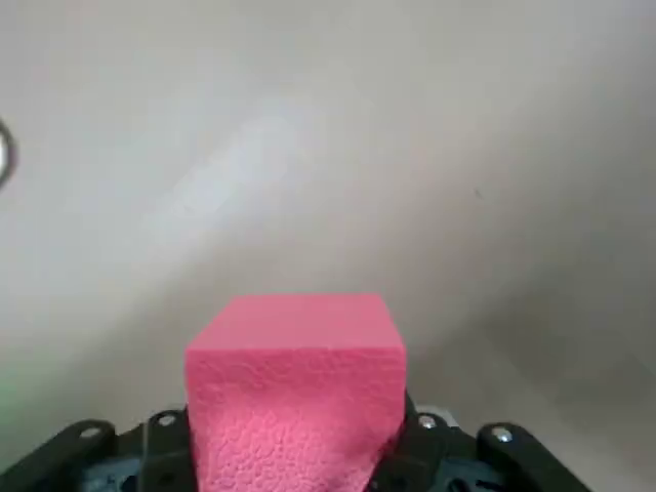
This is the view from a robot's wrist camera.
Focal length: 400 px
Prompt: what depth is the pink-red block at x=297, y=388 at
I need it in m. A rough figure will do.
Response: 0.11 meters.

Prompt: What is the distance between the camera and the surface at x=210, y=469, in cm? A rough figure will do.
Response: 11 centimeters.

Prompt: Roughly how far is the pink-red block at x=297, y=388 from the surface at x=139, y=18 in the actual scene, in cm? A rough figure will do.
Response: 39 centimeters.

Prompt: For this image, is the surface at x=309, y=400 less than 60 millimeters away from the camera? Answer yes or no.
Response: No.

